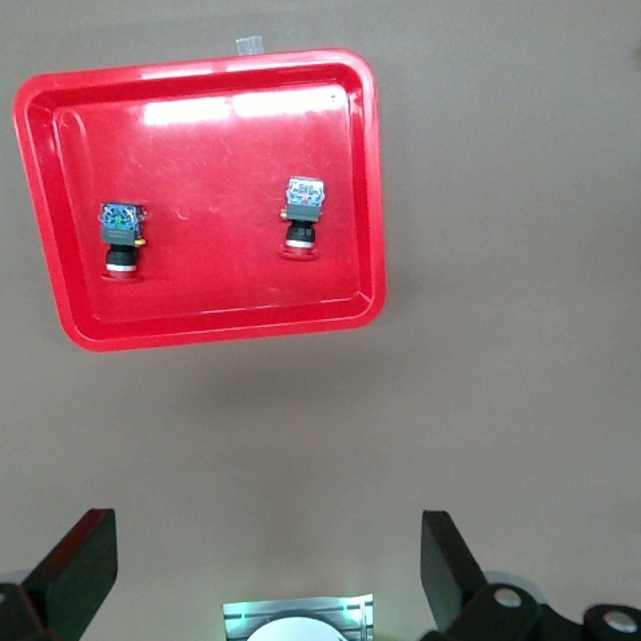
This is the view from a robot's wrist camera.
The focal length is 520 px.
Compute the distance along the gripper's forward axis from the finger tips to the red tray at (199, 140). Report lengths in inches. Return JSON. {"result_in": 14.1}
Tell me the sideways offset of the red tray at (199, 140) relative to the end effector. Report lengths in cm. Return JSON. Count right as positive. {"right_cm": -9.1}
